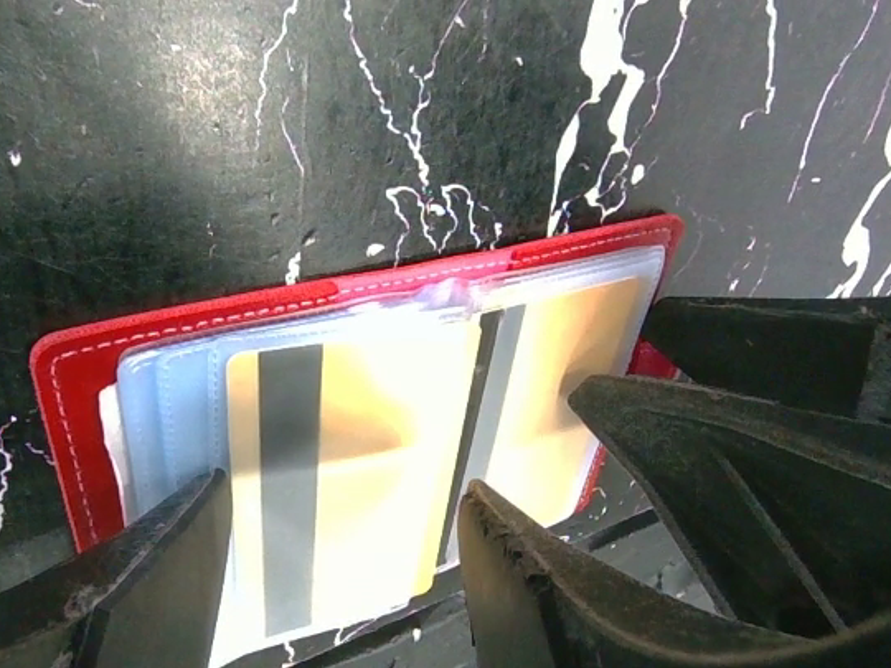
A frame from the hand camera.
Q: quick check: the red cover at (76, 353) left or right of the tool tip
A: Left
